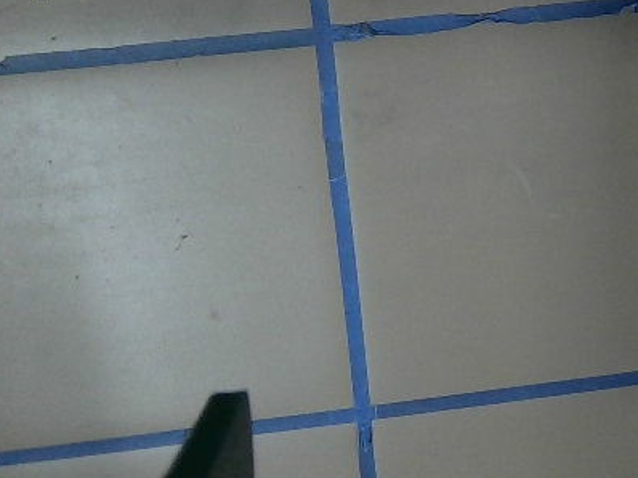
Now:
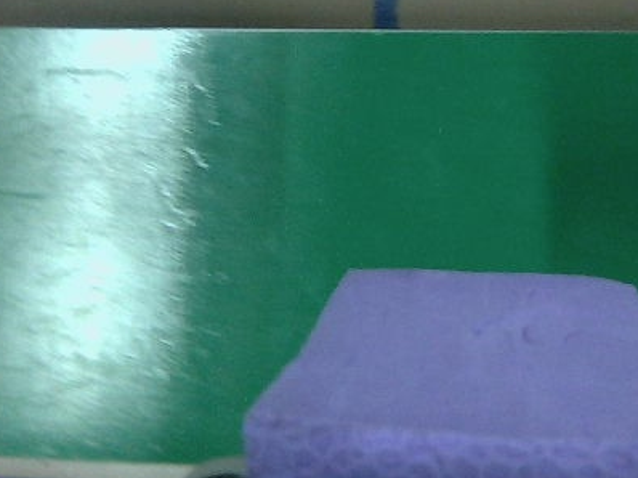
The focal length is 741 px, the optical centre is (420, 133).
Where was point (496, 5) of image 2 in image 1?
out of view
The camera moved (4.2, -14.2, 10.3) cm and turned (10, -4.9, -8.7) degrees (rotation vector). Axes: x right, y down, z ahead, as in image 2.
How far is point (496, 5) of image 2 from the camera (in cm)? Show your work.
Same point in image 1: out of view, so can't triangulate
Depth by eye: about 31.8 cm
